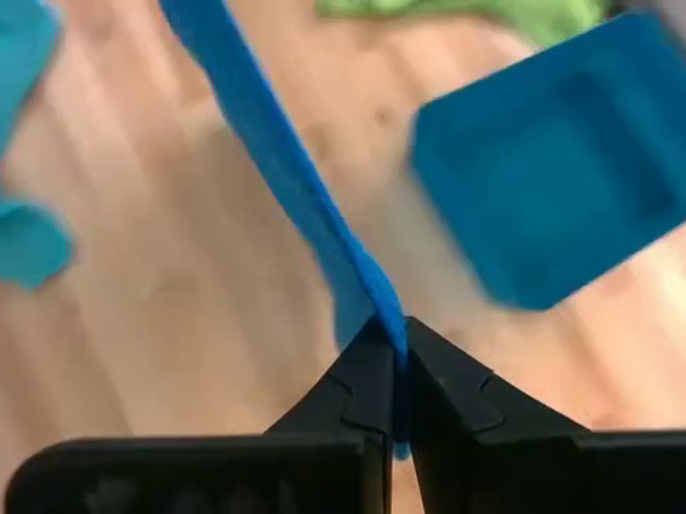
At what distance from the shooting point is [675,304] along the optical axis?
41.8cm

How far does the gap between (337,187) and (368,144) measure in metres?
0.05

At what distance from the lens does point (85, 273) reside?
38.2 cm

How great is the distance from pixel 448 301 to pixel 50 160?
1.178 ft

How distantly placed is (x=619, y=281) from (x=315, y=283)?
0.919 feet

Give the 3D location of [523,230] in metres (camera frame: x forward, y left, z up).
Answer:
(0.420, -0.166, 0.024)

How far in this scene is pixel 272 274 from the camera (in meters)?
0.39

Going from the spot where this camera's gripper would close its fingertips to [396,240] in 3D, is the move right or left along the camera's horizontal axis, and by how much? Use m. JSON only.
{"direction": "right", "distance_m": 0.033}

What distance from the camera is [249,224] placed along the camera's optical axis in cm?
40.2

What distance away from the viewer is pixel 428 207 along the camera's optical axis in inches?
16.47

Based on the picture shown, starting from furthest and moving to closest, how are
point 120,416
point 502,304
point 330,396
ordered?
point 502,304, point 120,416, point 330,396

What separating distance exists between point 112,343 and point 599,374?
41.0 cm

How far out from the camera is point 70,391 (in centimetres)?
36.2

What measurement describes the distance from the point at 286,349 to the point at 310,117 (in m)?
0.21

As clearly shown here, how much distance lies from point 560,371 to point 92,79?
487mm

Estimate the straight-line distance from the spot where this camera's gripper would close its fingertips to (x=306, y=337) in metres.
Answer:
0.28

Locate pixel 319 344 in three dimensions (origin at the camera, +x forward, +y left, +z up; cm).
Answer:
(38.4, 1.9, -7.2)

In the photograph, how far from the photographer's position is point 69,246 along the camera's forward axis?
0.39 meters

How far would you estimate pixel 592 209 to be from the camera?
1.411 feet

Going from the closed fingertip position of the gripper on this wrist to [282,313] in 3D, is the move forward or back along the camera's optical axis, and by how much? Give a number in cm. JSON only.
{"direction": "forward", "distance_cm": 27.9}

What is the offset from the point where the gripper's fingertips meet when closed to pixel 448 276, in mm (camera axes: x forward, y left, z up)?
(298, -78, 1)

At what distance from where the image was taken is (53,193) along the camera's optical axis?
1.294 ft

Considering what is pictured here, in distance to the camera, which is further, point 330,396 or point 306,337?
point 306,337

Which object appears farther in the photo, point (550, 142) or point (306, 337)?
point (550, 142)

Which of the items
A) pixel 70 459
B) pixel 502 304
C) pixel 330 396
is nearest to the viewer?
pixel 70 459

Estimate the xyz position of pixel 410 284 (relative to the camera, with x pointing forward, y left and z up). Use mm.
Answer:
(401, -59, -24)

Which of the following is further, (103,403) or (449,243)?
(449,243)
